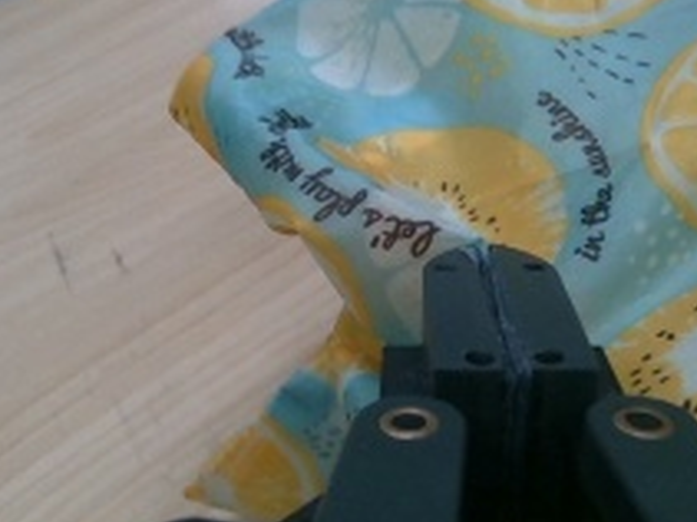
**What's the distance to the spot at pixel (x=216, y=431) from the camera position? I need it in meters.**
It's roughly 0.222 meters from the lens.

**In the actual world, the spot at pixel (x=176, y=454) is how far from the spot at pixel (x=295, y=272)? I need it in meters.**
approx 0.074 meters

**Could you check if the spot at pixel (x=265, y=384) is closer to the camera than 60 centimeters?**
yes

